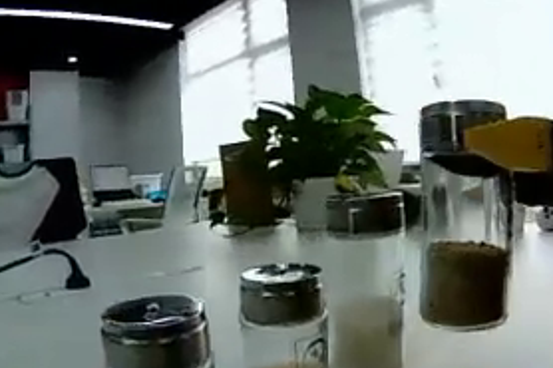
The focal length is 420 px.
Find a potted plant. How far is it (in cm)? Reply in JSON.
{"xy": [317, 146], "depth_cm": 100.6}
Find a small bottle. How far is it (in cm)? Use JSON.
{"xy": [365, 225], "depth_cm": 25.4}
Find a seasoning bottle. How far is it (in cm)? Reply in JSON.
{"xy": [158, 351], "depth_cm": 14.5}
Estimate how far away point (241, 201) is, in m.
1.211
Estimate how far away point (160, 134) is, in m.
4.726
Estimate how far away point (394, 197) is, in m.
0.258
